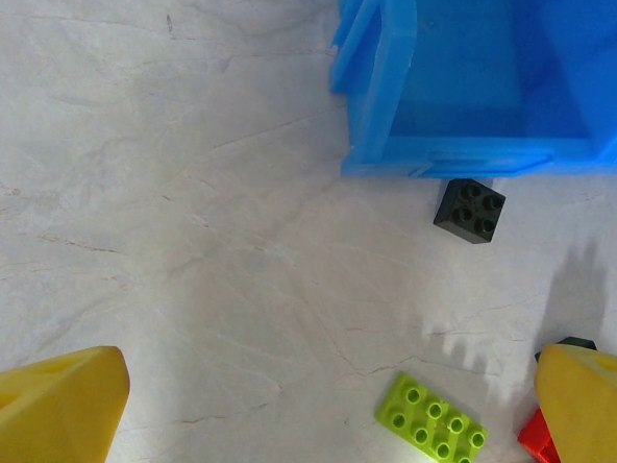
**Question:** If the items were listed from top to bottom as they appear in the image, would the black cube at column 470, row 210 come before the lime-green brick at column 432, row 421?
**Answer:** yes

**Question:** Turning the image 90 degrees counterclockwise, in which half would the black cube at column 470, row 210 land, top or bottom?
**Answer:** top

